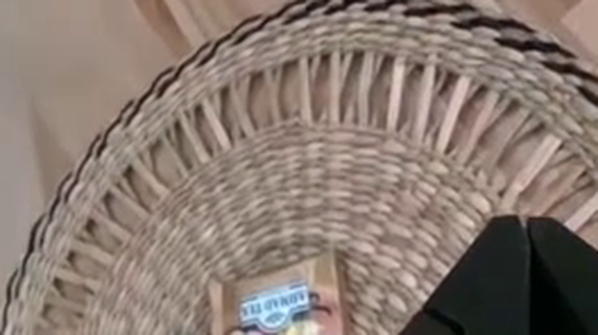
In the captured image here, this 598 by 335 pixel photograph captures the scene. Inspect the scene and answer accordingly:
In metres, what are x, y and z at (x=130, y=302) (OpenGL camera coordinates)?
(-0.076, -0.063, -0.376)

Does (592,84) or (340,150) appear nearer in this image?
(592,84)

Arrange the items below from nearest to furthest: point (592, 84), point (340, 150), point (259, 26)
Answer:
1. point (592, 84)
2. point (340, 150)
3. point (259, 26)

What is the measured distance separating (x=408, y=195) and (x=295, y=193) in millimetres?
57

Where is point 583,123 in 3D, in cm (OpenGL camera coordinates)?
(10.4, 1.6, -25.8)

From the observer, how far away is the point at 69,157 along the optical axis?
439 mm

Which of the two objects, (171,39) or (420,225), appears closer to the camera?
(420,225)

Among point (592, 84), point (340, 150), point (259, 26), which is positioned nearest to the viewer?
point (592, 84)

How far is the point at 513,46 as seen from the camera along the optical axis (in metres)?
0.284

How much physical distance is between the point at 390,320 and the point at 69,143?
9.17 inches

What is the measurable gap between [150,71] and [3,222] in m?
0.123

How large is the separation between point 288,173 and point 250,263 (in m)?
0.043

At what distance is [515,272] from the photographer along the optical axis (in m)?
0.081

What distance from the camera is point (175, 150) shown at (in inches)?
15.22

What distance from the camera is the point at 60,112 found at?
45.7 cm

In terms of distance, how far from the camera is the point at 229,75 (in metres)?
0.377

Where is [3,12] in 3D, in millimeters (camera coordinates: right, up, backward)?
(-186, 102, -523)

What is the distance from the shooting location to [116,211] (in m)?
0.402

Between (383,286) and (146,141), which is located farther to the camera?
(146,141)

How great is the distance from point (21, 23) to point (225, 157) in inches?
8.47

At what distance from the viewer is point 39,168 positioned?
453 millimetres

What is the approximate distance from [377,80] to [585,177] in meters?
0.106

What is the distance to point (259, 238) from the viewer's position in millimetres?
339
